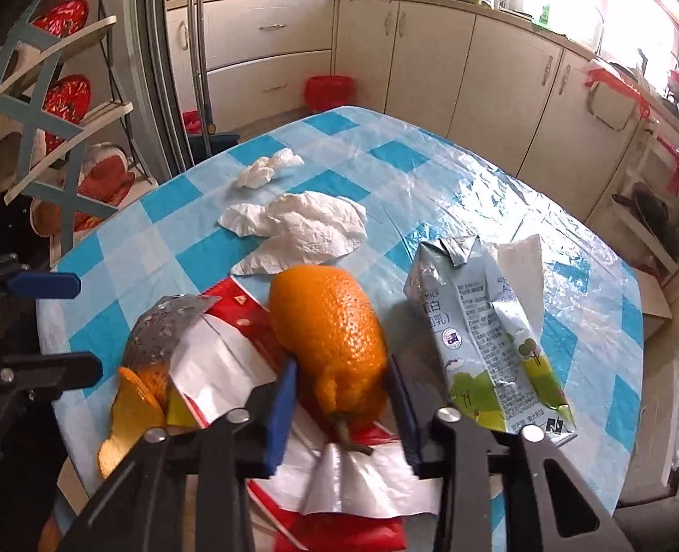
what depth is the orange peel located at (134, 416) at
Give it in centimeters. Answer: About 10.4 cm from the camera.
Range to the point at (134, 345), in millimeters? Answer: 127 mm or so.
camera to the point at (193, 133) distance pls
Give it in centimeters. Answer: The point at (193, 133) sits about 77.3 cm away.
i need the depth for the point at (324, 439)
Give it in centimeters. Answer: I'd say 11.0 cm.
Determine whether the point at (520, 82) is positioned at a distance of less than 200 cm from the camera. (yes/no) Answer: yes
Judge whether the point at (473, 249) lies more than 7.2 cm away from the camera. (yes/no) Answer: yes
